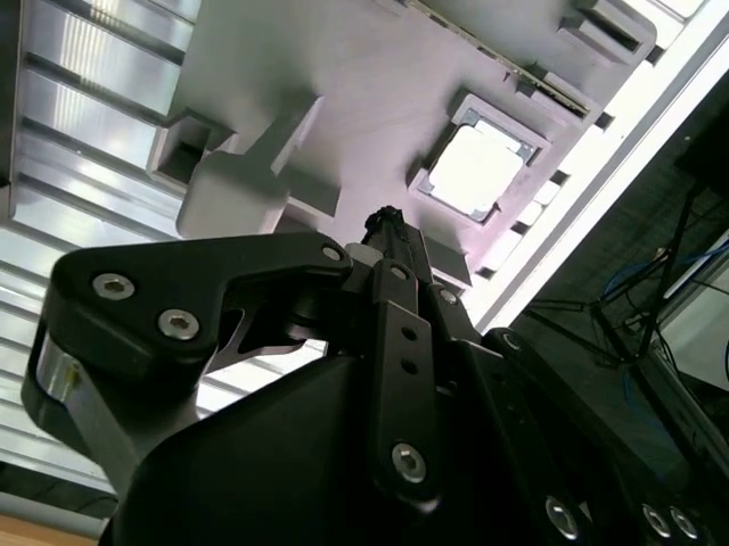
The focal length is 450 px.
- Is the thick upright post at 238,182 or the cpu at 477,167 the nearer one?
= thick upright post
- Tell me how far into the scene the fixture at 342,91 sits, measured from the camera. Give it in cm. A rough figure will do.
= 25
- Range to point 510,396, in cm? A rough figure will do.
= 9
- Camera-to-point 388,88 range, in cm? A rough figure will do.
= 25
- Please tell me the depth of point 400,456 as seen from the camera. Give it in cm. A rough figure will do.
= 7
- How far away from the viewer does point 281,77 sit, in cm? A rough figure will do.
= 25
